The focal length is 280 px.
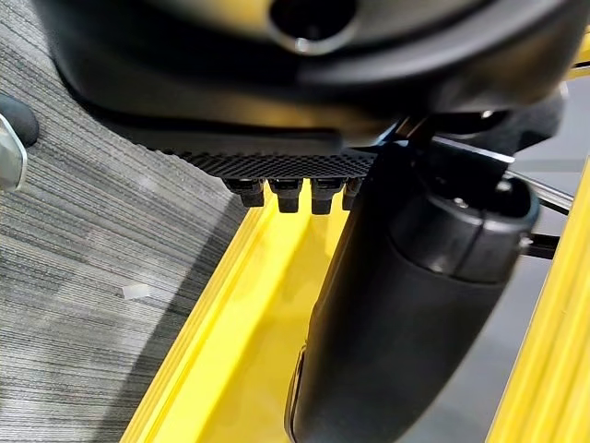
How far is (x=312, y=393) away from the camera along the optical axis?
86 mm

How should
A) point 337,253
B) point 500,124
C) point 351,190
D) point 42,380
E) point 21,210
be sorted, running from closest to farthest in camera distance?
1. point 500,124
2. point 337,253
3. point 351,190
4. point 21,210
5. point 42,380

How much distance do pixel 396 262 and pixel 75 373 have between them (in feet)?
2.15

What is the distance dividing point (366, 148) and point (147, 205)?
1.828 feet

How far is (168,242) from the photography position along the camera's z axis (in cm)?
55.9

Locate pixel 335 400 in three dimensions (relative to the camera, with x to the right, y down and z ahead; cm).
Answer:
(0.8, 5.0, 8.2)

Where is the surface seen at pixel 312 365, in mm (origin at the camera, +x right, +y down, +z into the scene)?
(1, 40, 84)

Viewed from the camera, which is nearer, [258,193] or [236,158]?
[236,158]

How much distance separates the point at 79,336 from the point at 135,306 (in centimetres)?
9.3

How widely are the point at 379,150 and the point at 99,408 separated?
2.328 ft

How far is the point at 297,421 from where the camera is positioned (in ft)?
0.32

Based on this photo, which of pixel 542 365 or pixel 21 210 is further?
pixel 21 210

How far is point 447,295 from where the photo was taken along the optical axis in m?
0.06

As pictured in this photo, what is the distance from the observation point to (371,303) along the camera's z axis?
6.6cm

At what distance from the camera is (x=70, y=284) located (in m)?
0.47

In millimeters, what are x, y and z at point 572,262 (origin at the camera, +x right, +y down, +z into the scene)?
(180, 20, 188)

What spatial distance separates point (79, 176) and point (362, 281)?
0.56m

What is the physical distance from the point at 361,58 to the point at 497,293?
0.06 metres

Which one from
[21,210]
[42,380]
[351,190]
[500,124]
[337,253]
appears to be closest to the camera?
[500,124]

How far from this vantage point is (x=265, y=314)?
472 mm

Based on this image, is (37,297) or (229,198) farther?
(229,198)

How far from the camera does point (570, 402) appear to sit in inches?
6.37

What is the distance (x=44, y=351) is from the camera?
45.5 centimetres
